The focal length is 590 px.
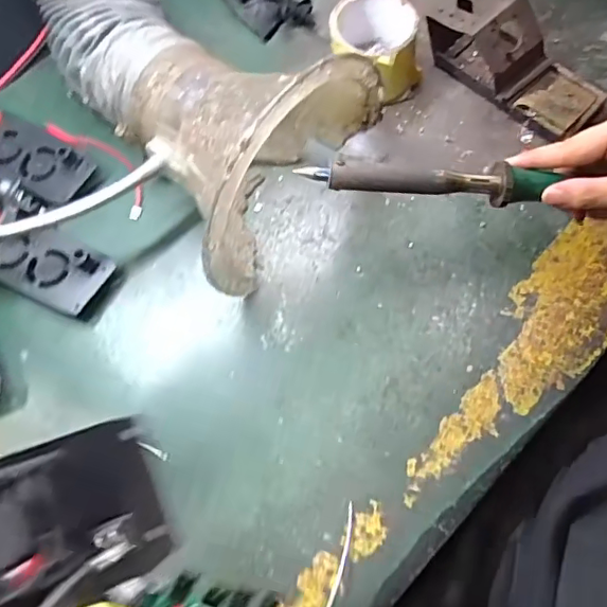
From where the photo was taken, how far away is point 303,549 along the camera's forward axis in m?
0.455

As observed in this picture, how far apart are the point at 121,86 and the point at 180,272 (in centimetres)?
16.8

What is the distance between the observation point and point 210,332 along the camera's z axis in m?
0.517

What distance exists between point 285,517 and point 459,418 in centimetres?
15.2

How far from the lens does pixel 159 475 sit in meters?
0.474

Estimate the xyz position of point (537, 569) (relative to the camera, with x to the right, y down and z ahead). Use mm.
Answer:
(171, 192, 439)

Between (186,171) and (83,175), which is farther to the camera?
(83,175)

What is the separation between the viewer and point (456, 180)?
39.6 cm

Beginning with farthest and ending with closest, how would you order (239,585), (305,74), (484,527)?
(484,527)
(239,585)
(305,74)

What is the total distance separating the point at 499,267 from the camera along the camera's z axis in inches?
19.82

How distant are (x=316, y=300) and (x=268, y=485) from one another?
0.152 meters

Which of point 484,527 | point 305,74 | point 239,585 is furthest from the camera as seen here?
point 484,527

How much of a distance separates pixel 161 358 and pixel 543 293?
327mm

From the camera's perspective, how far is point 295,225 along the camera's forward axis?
53.9 centimetres

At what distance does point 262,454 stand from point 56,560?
10.67 inches

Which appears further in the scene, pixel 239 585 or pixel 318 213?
pixel 318 213

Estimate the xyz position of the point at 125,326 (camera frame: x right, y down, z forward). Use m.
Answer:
(-0.150, 0.018, 0.520)

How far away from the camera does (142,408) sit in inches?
19.57

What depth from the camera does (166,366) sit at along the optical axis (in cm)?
50.8

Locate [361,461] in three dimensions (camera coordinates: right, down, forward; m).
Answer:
(0.046, 0.120, 0.468)

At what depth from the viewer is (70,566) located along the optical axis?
217 mm

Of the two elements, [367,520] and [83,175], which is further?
[83,175]

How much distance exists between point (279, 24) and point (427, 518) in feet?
1.621
